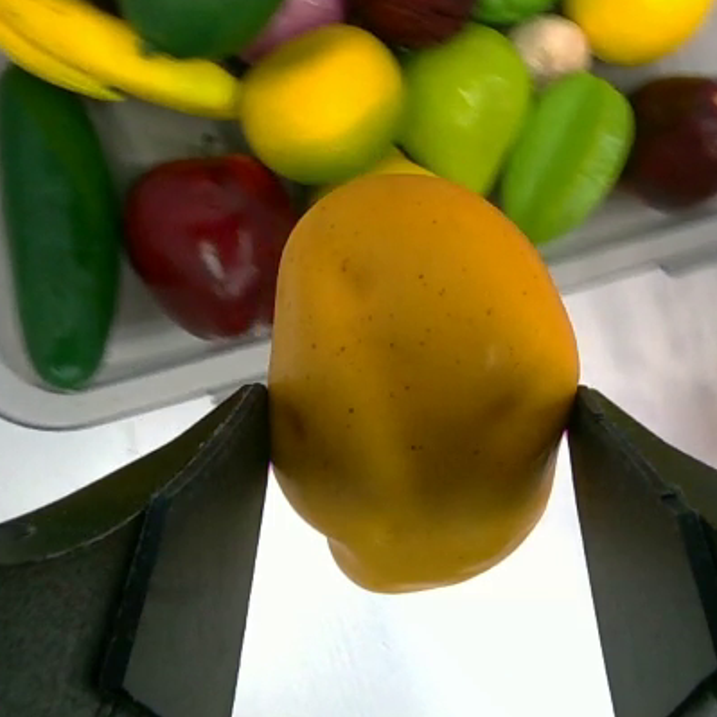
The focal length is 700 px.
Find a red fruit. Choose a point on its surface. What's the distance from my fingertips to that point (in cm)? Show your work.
Where the fingertips would meet: at (426, 405), depth ≈ 14.9 cm
Red fruit: at (211, 221), depth ≈ 30.5 cm
Ahead = object depth − fingertip depth = 30.5 − 14.9 = 15.6 cm
Right of the fingertips ≈ -9.6 cm
Down from the fingertips ≈ -5.9 cm
Straight-line distance = √(ahead² + right² + down²) = √(15.6² + (-9.6)² + (-5.9)²) = 19.2 cm
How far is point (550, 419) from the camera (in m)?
0.134
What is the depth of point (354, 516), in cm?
13.0
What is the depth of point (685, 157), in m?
0.355
